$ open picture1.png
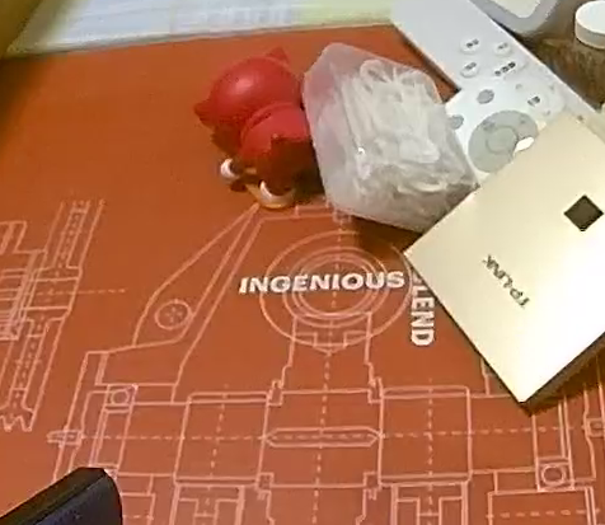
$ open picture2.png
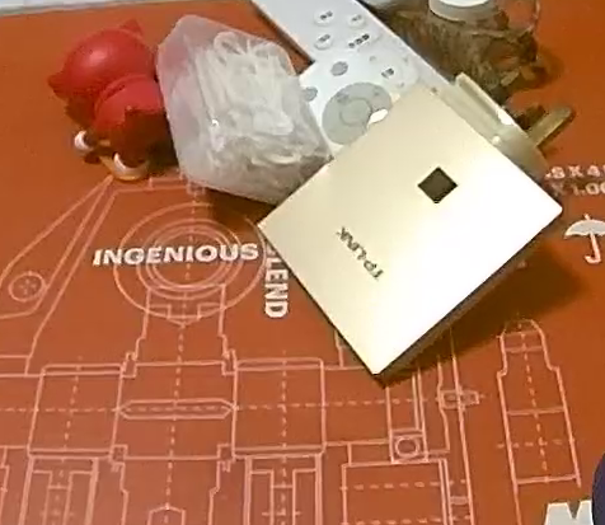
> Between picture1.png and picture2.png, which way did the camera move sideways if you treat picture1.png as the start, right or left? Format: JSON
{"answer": "right"}
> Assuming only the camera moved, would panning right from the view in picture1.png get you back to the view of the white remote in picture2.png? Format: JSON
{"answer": "yes"}
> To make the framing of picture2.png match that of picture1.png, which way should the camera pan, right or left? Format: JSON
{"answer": "left"}
